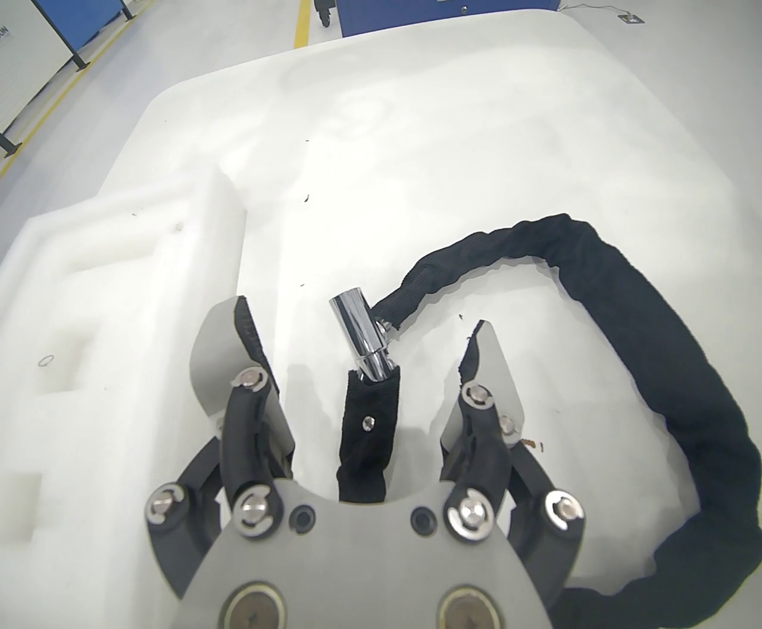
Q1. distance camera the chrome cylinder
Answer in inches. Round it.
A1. 6 in

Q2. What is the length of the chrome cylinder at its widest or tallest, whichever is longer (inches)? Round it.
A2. 2 in

